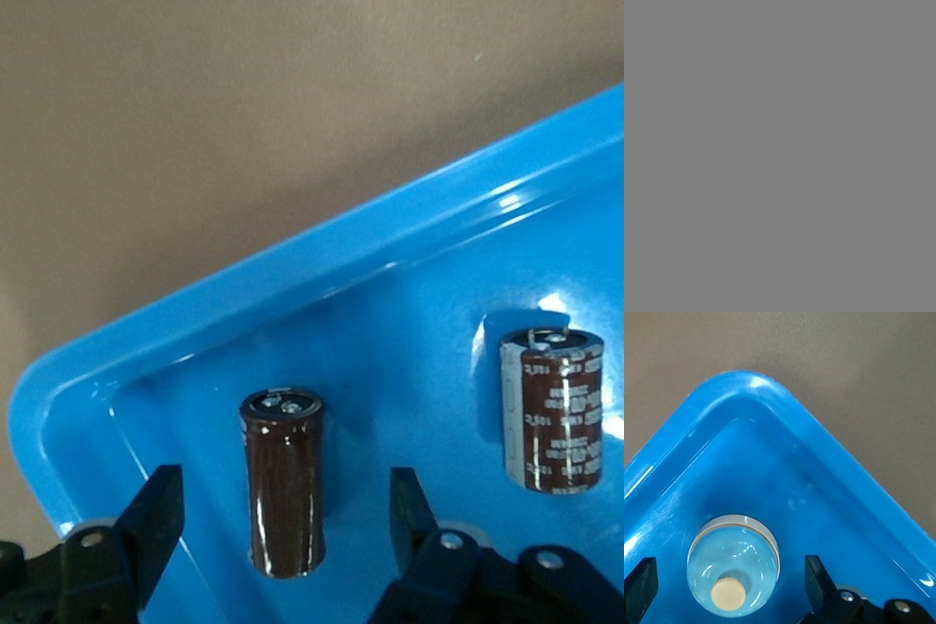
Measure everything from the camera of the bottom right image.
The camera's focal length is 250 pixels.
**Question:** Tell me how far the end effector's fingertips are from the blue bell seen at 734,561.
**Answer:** about 1.4 inches

